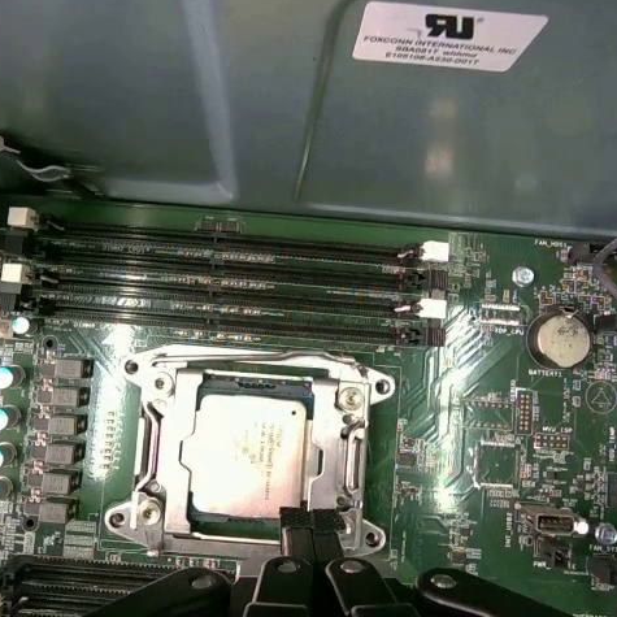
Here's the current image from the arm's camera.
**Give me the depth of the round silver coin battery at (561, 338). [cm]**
It's about 19.0 cm away.

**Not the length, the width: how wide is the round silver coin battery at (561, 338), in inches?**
Around 1.0 in across.

